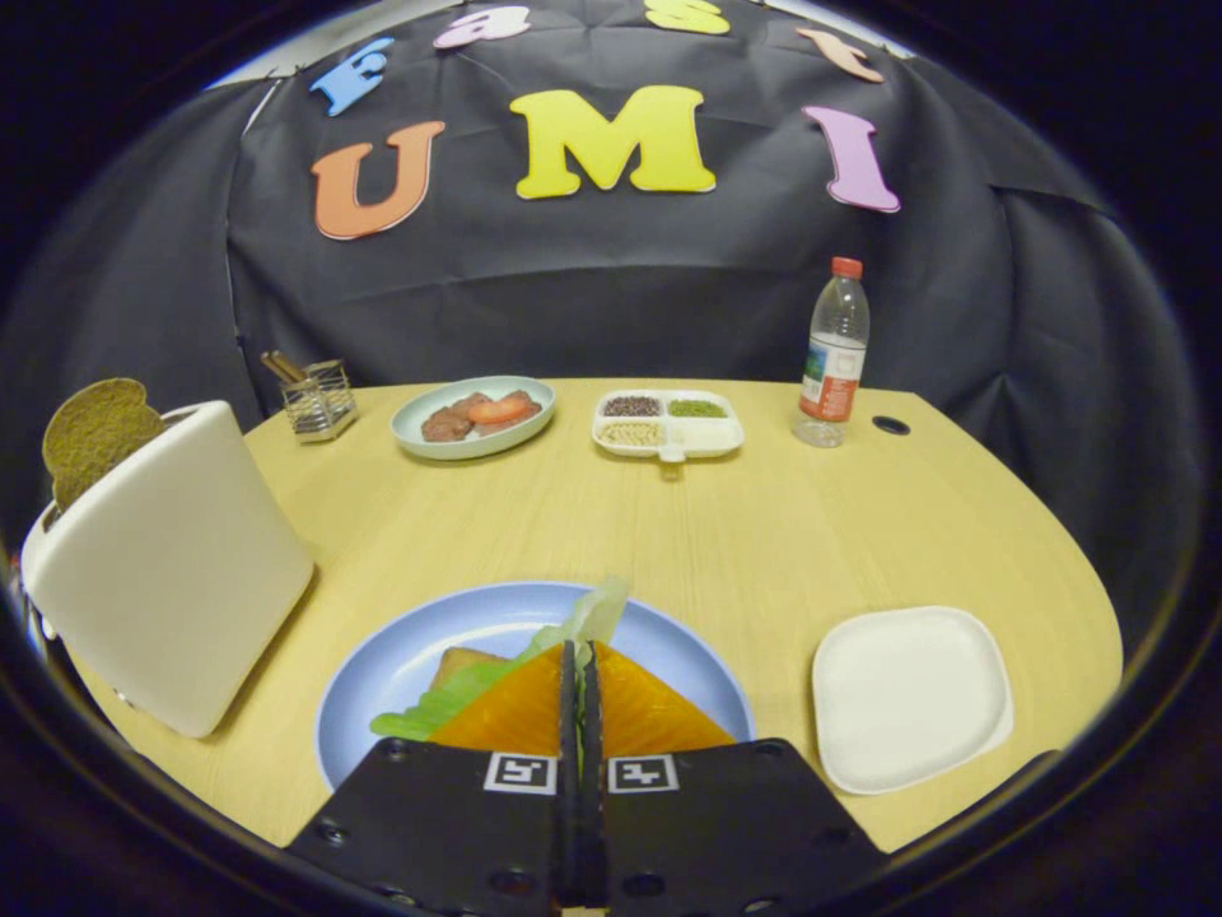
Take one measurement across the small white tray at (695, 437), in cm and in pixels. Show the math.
Actual span ≈ 16.6 cm
Opposite edges: (592, 425), (741, 425)
Apparent span = 741 - 592 = 149 px
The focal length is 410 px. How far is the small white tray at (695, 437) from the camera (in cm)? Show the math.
Depth = focal length * actual span / apparent span = 410 * 16.6 / 149 = 45.7 cm
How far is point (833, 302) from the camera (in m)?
0.339
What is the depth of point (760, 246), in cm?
59.9
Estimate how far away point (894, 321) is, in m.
0.622
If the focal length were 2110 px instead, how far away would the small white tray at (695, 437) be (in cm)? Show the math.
Depth = focal length * actual span / apparent span = 2110 * 16.6 / 149 = 235.1 cm
